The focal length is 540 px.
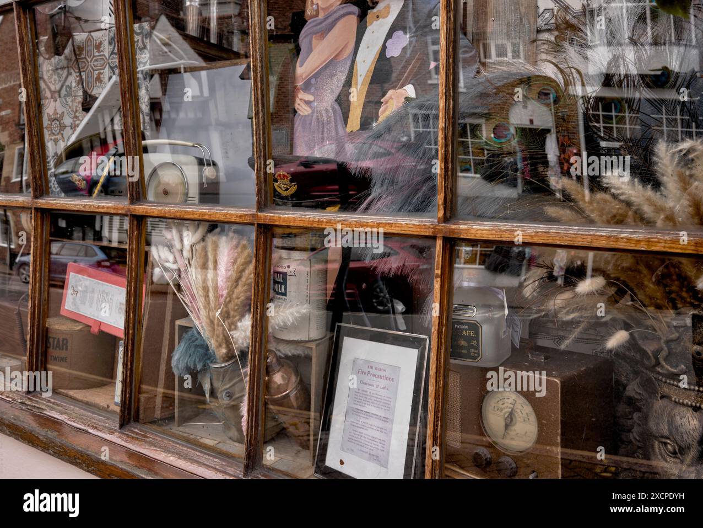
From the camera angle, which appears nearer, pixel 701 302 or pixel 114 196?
pixel 701 302

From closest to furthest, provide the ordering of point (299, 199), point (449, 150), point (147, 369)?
point (449, 150) < point (299, 199) < point (147, 369)

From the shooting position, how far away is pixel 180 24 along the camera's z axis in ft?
4.47

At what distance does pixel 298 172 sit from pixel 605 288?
65cm

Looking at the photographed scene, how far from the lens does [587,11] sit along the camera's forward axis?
892 millimetres

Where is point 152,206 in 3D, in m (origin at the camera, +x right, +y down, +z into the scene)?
(-0.49, -0.14, 1.34)

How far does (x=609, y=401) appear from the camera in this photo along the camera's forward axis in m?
0.89

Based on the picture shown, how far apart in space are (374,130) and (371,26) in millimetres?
211

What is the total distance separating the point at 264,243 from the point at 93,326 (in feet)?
2.31

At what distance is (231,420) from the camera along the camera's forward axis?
1.27 meters

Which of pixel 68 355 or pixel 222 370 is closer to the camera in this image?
pixel 222 370

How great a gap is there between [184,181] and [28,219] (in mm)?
642

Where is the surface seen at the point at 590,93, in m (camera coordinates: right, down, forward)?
(0.40, -0.28, 0.89)

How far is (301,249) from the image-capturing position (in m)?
1.14

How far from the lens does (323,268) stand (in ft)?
3.78

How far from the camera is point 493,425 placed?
969 millimetres

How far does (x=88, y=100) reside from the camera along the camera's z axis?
154 cm

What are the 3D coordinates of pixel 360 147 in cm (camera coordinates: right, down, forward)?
(2, -24, 111)

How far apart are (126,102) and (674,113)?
1213 mm

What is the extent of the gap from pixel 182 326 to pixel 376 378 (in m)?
0.55

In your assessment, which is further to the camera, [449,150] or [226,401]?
[226,401]

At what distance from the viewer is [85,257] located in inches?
60.6

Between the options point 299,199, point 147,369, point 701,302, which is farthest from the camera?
point 147,369
